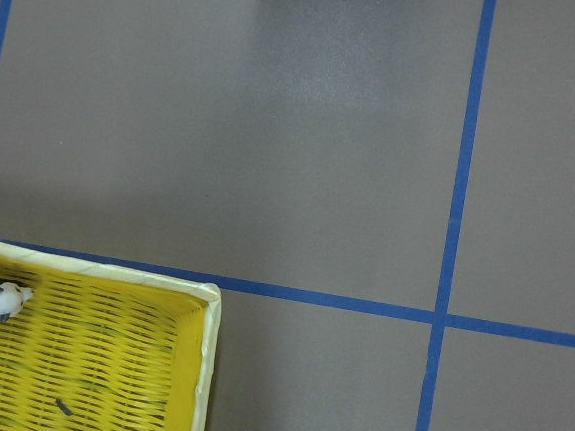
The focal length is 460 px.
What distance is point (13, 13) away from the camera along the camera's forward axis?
1.264 ft

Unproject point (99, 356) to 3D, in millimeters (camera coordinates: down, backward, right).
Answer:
(112, -361, -149)

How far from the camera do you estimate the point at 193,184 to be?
376mm

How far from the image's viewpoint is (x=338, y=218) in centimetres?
37.4

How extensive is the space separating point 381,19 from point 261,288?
0.24 m

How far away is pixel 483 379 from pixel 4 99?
1.487 ft

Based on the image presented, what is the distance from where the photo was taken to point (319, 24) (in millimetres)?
383

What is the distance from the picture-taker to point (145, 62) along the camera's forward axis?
382mm

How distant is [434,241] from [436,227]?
0.037 feet

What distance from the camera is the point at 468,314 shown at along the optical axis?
14.55 inches

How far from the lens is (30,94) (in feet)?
1.25

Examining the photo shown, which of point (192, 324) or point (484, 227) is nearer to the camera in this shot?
point (192, 324)

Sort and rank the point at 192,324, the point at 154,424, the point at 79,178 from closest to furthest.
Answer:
the point at 192,324 → the point at 154,424 → the point at 79,178

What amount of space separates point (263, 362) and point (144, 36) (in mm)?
286

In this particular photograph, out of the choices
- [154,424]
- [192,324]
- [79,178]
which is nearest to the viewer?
[192,324]

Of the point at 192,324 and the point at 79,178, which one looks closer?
the point at 192,324

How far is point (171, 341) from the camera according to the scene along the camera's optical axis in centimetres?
35.5

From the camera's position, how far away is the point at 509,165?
1.232 feet

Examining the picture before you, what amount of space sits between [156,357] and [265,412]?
9.7 cm

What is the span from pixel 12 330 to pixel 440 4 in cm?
43.7

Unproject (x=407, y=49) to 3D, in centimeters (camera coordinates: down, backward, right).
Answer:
(-13.6, -38.1, 9.8)

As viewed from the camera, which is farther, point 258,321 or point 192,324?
point 258,321

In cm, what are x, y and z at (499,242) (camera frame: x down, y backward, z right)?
(2.2, -37.2, 16.9)
